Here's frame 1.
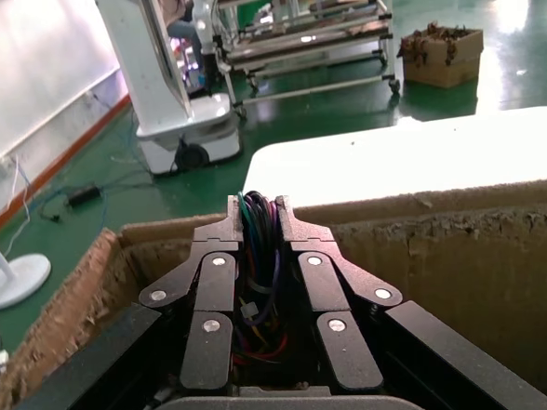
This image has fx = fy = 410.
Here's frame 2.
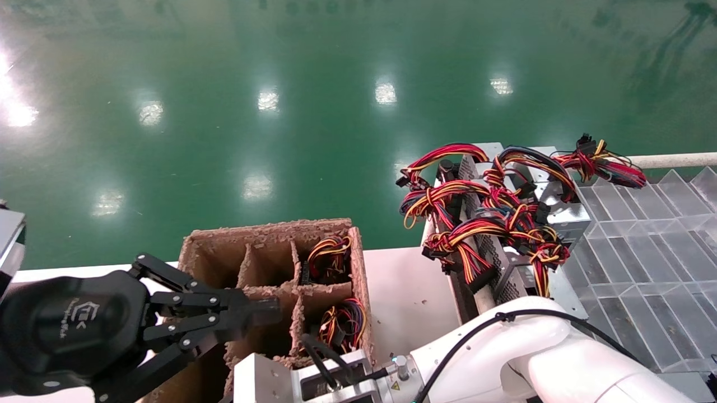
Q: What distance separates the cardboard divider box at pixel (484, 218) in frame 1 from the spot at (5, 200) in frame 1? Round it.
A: I get 3.0 m.
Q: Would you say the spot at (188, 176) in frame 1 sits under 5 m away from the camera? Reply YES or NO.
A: YES
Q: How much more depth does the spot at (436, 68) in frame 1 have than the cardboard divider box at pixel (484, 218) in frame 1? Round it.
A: 2.6 m.
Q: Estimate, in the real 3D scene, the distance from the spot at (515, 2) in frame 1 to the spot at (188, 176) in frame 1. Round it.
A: Roughly 3.5 m.
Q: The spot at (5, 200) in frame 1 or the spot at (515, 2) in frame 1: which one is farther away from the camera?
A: Farther: the spot at (515, 2) in frame 1
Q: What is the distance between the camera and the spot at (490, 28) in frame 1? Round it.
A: Close to 3.5 m.
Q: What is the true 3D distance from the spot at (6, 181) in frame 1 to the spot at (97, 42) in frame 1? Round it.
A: Around 1.9 m, point to point.
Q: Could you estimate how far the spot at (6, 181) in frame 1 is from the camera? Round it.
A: Approximately 2.6 m.
